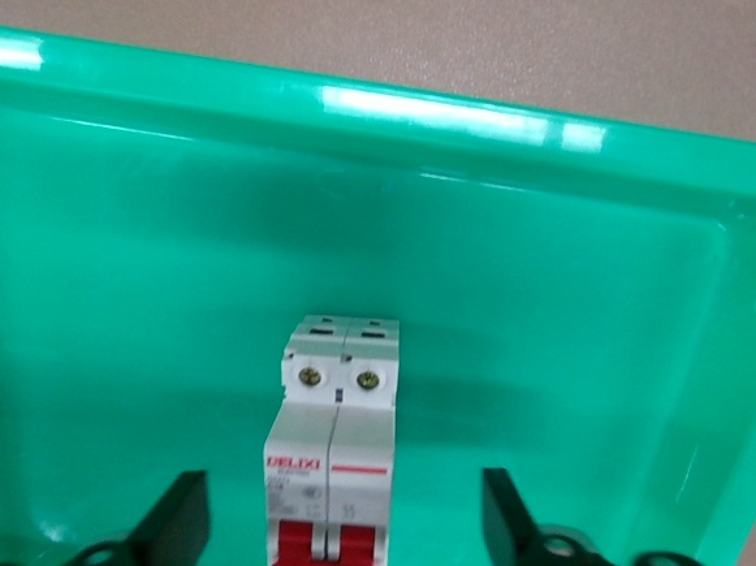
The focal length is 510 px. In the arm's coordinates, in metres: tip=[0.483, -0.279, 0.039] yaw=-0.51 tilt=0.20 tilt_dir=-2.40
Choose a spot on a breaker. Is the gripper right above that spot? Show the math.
Breaker: at (333, 453)
Where the gripper would land: (344, 481)
Error right in the picture ≈ -0.001 m
Error up in the picture ≈ 0.024 m
Picture right, in the arm's axes = (cos(yaw), sin(yaw)) = (cos(-0.51), sin(-0.51)) = (0.873, -0.488)
Picture up, in the arm's axes = (-sin(yaw), cos(yaw)) = (0.488, 0.873)
Move = error right × picture right + error up × picture up = -0.001 × (0.873, -0.488) + 0.024 × (0.488, 0.873) = (0.011, 0.021) m
Goal = tip + move = (0.483, -0.279) + (0.011, 0.021) = (0.494, -0.258) m
Distance to move = √(0.011² + 0.021²) = 0.024 m
Lined up (within 0.02 m)? 0.024 ≥ 0.02, so no
